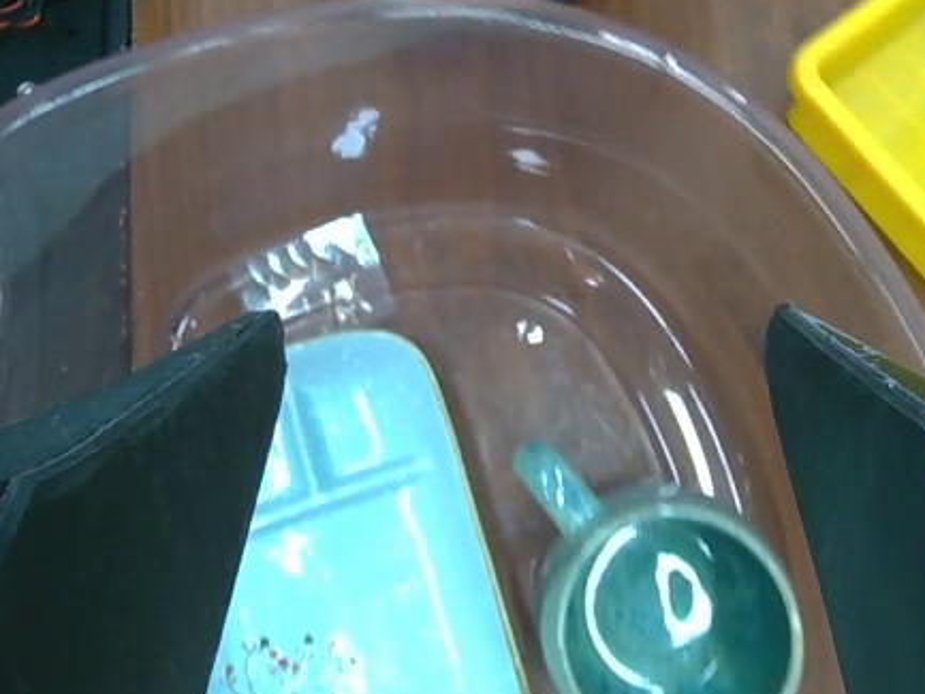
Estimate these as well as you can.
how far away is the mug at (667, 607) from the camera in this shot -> About 37.7 cm.
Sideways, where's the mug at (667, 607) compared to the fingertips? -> Right: 6.4 cm.
